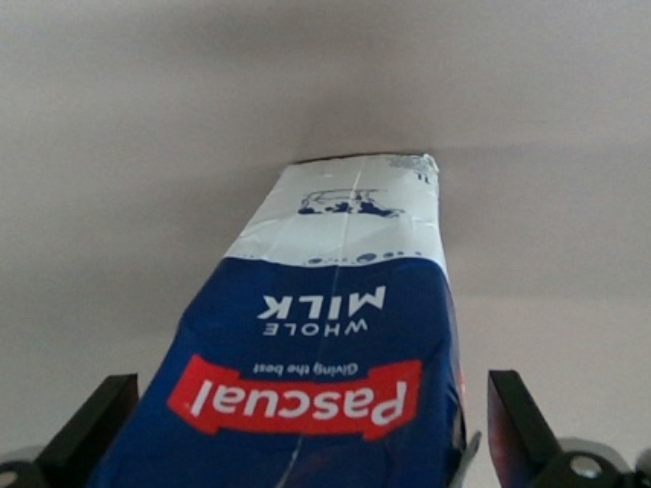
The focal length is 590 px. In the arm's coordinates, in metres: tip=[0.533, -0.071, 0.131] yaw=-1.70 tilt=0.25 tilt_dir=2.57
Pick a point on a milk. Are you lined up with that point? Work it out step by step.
Milk: pixel (319, 319)
Going straight down, the gripper lands at: (357, 195)
Error right in the image ≈ 0.003 m
Error up in the image ≈ 0.019 m (measured in the arm's xy plane; from this camera angle, the point appears below the landing spot)
Image right, in the arm's axes = (cos(yaw), sin(yaw)) = (cos(-1.70), sin(-1.70)) = (-0.129, -0.992)
Image up, in the arm's axes = (-sin(yaw), cos(yaw)) = (0.992, -0.129)
Move = error right · image right + error up · image up = 0.003 · (-0.129, -0.992) + 0.019 · (0.992, -0.129) = (0.018, -0.005) m
Goal = tip + move = (0.533, -0.071) + (0.018, -0.005) = (0.551, -0.076) m
Length of the move = √(0.018² + (-0.005)²) = 0.019 m
Lined up (within 0.02 m)? 0.019 < 0.02, so yes
